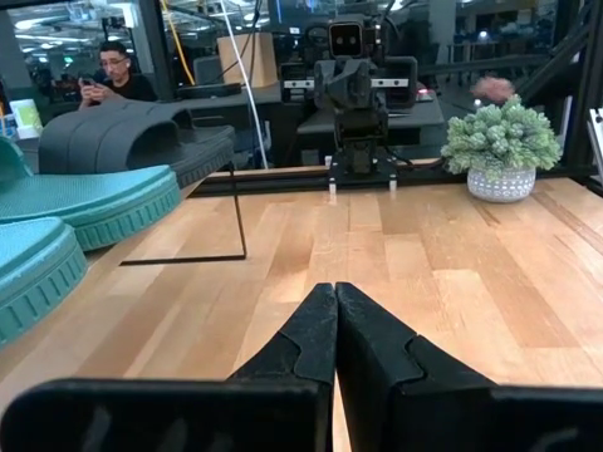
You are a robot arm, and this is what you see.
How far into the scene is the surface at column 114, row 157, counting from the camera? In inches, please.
Roughly 11.3in from the viewpoint.

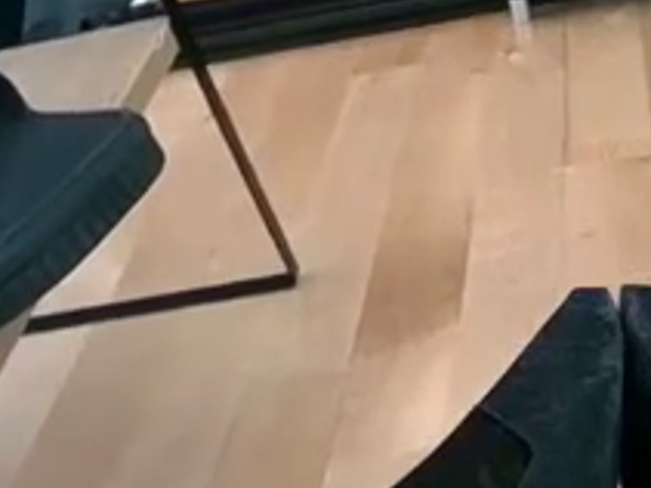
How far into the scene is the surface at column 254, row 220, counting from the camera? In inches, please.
Roughly 21.8in from the viewpoint.

